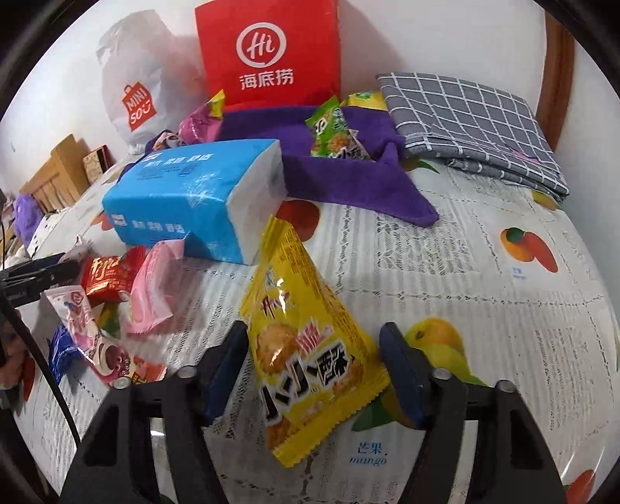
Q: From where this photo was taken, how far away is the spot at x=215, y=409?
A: About 6.6 cm
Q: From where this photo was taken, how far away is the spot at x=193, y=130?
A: About 26.3 cm
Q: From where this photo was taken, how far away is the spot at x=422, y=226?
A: About 17.6 cm
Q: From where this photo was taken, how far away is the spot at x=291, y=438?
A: About 7.7 cm
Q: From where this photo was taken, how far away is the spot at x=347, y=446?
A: About 8.4 cm
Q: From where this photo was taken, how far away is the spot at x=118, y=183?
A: About 15.6 cm
